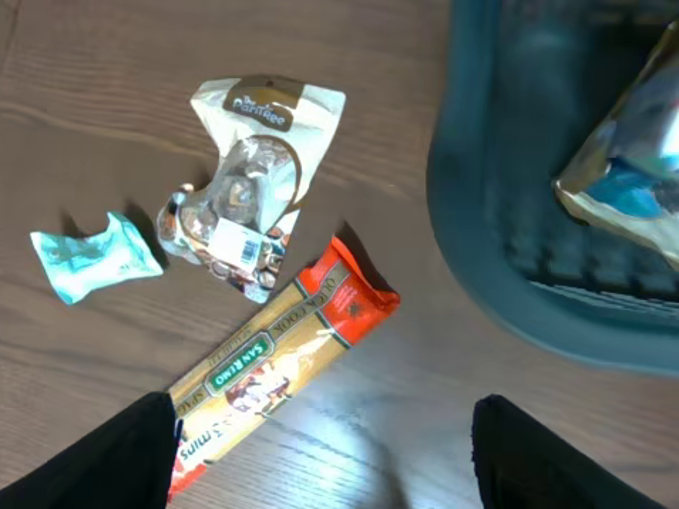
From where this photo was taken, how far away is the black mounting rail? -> No black mounting rail in view
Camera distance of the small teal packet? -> 18 inches
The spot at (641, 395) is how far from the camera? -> 16 inches
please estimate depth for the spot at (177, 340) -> 19 inches
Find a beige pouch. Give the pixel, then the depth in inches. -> (245, 184), 18 inches
